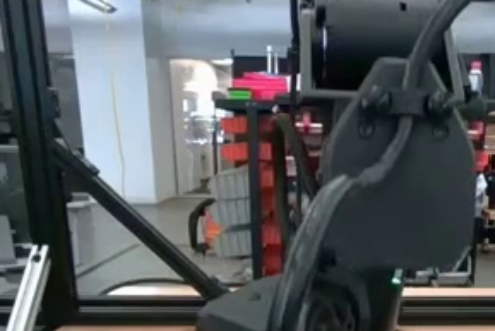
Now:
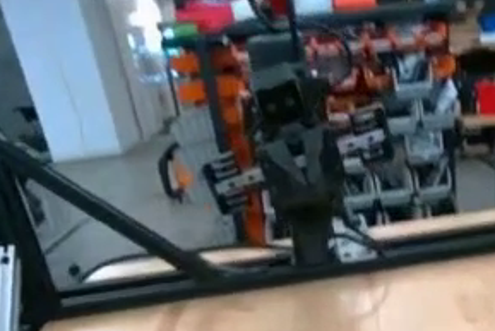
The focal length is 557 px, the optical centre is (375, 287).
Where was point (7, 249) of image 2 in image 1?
[41, 248]
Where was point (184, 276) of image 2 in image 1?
[206, 303]
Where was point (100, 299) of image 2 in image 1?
[119, 311]
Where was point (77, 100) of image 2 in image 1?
[125, 148]
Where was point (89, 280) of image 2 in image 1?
[112, 294]
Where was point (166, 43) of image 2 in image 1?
[220, 105]
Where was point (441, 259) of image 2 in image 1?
[458, 323]
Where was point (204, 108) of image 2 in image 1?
[244, 169]
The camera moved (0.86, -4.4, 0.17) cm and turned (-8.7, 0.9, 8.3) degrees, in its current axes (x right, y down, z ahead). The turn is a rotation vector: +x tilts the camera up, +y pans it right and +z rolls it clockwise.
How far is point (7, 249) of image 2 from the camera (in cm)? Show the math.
Same point in image 1: (41, 248)
Lens distortion: small
With the camera's turn undone = (41, 248) rotated by (8.7, -0.9, -8.3) degrees = (15, 212)
Disparity in y = 212 - 249 = -37 px
Pixels from centre = 212 - 287 = -75 px
Depth = (focal length * move down - pixels from centre * move ahead) / disparity = (557 * (-4.4) - (-75) * 0.17) / (-37) = (-2450.8 - (-12.75)) / (-37) = -2438.05 / (-37) = 65.9 cm
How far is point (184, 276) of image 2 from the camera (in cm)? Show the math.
Same point in image 1: (206, 303)
Lens distortion: small
With the camera's turn undone = (206, 303) rotated by (8.7, -0.9, -8.3) degrees = (194, 243)
Disparity in y = 243 - 276 = -33 px
Pixels from centre = 243 - 287 = -44 px
Depth = (focal length * move down - pixels from centre * move ahead) / disparity = (557 * (-4.4) - (-44) * 0.17) / (-33) = (-2450.8 - (-7.48)) / (-33) = -2443.32 / (-33) = 74.0 cm
